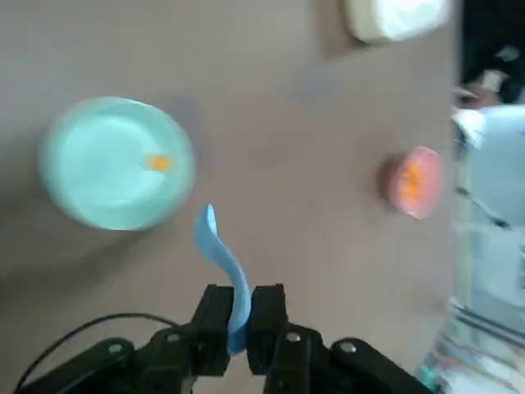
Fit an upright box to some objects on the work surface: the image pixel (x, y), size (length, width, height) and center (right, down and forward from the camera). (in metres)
mint green bowl: [107, 162]; [0.145, 0.119, 0.045]; [-0.129, -0.029, 0.316] m

